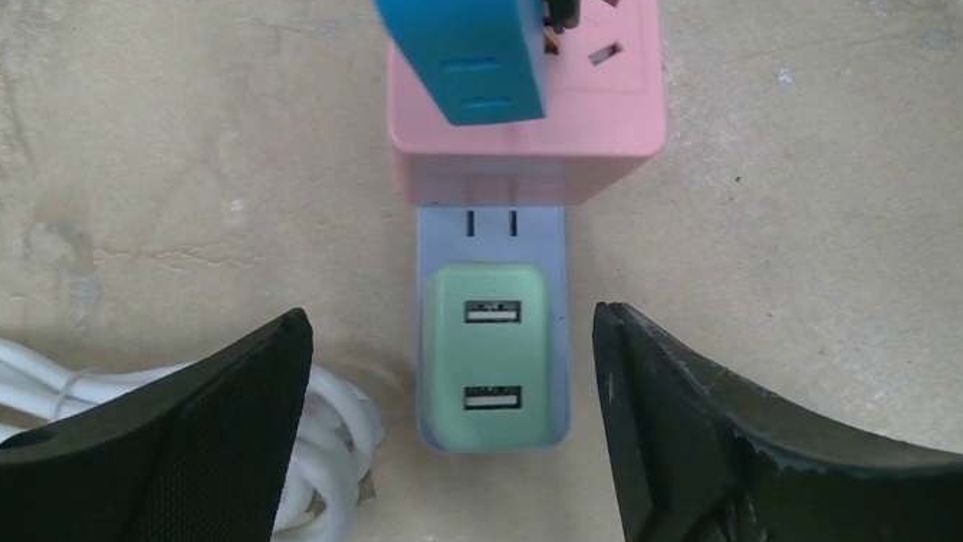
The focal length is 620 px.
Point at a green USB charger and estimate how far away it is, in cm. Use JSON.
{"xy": [486, 311], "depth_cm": 13.5}
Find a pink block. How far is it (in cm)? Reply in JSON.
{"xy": [549, 160], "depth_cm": 13.0}
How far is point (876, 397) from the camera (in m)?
0.196
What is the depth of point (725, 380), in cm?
9.7
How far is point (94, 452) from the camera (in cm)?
6.9
